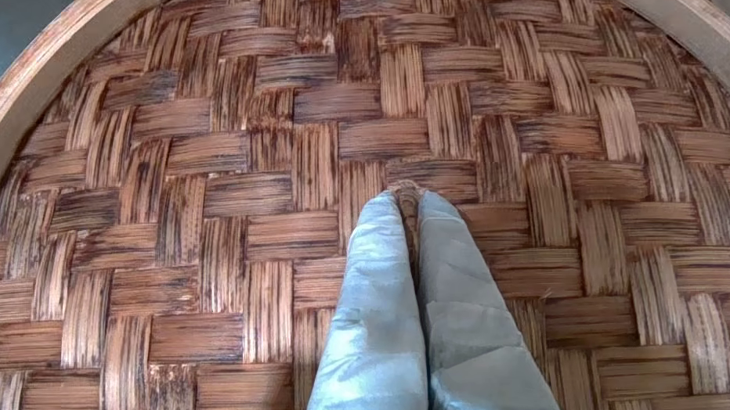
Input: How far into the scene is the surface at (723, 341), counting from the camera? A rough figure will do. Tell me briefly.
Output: 13 cm, roughly.
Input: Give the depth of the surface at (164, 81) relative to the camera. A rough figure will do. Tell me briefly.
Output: Close to 16 cm.
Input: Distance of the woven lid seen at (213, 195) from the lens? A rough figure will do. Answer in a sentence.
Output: I'd say 15 cm.
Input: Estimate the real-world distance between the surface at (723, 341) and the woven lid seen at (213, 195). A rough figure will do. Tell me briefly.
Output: Just about 15 cm.
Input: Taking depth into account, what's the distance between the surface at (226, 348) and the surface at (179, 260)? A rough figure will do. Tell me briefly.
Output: 3 cm
